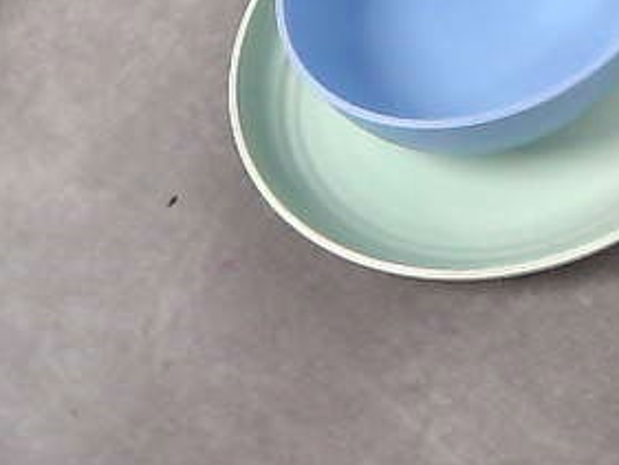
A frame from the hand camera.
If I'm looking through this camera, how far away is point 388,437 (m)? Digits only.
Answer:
0.346
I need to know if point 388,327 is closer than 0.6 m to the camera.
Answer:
Yes.
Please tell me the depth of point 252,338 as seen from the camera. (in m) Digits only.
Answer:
0.382
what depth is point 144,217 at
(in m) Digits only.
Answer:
0.425
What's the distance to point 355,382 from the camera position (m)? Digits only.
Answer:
0.360
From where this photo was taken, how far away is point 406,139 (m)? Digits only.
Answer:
0.341
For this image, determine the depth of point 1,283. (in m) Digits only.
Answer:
0.434
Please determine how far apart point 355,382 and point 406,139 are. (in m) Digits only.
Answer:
0.089
